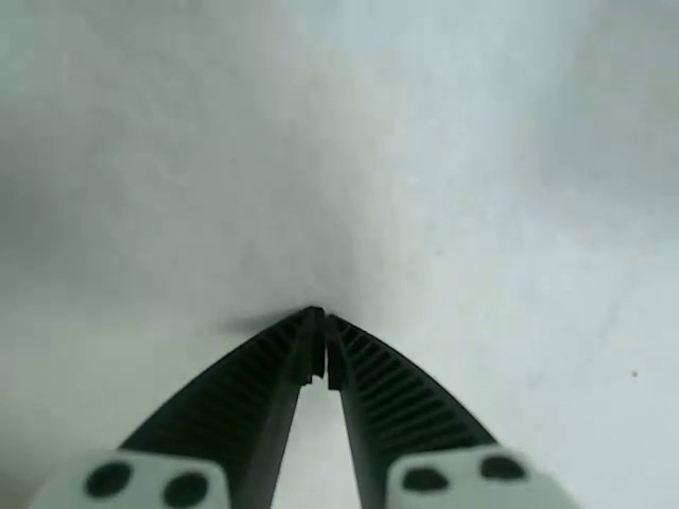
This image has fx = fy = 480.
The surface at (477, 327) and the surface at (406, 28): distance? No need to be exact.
8 cm
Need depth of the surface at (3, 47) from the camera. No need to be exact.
10 cm
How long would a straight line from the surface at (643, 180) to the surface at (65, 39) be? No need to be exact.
13 cm
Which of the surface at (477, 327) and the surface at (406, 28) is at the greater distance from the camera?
The surface at (477, 327)
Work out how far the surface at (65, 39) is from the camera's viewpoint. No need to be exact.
10 cm
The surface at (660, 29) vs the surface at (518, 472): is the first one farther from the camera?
Yes
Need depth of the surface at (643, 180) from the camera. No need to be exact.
11 cm
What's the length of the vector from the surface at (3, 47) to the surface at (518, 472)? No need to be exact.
13 cm
